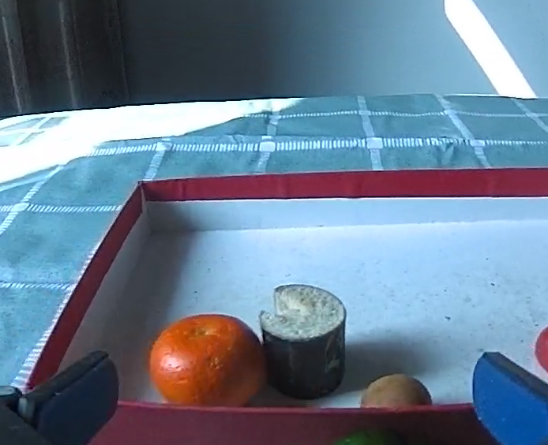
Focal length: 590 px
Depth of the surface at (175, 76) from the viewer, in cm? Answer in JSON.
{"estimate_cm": 128.7}

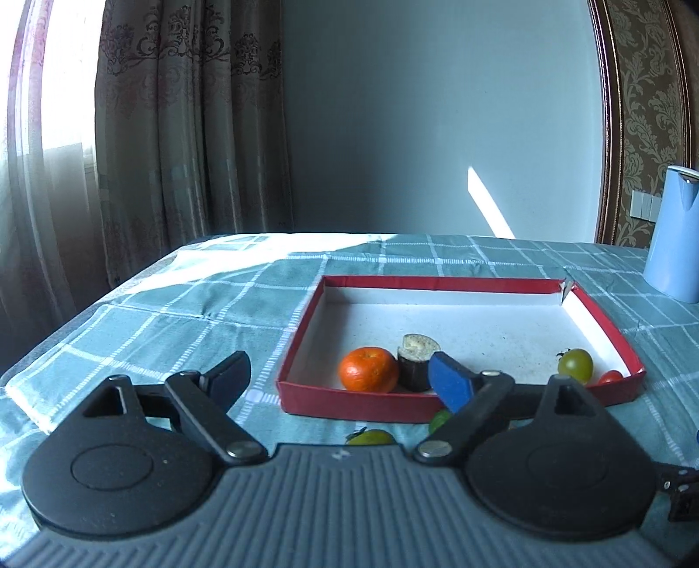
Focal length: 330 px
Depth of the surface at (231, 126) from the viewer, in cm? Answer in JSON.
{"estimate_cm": 92.9}

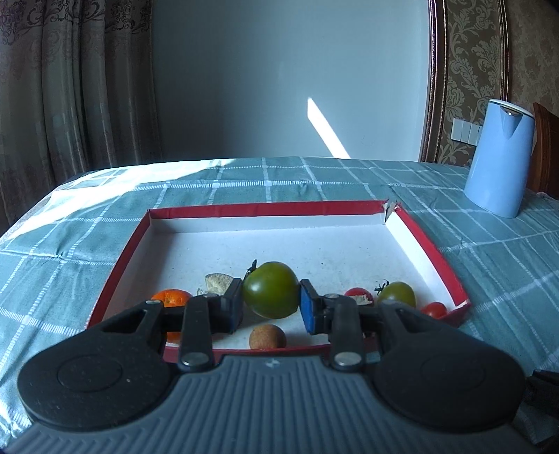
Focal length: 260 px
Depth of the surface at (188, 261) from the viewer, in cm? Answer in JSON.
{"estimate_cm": 26.6}

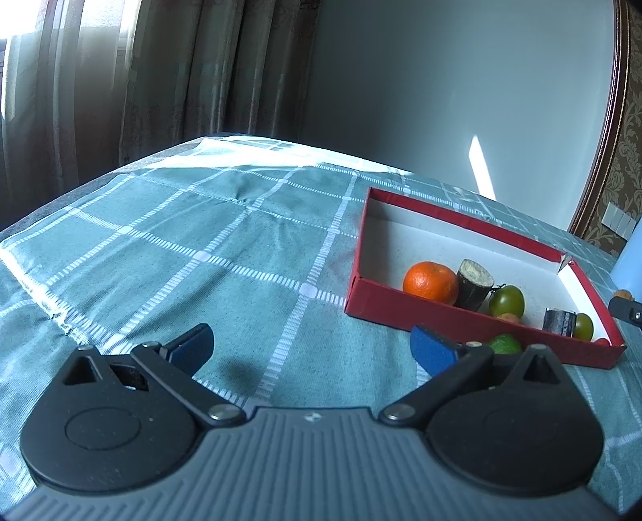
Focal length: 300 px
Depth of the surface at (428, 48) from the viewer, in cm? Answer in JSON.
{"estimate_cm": 88.5}

